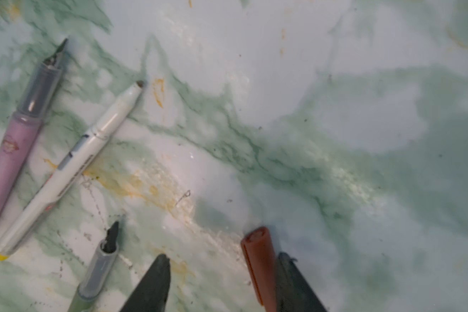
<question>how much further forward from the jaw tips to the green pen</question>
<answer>0.015 m</answer>
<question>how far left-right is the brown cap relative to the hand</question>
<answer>0.017 m to the right</answer>
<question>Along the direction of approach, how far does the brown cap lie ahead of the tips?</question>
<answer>0.009 m</answer>
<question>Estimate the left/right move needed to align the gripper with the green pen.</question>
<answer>0.068 m to the left</answer>
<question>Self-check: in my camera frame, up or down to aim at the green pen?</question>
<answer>down</answer>
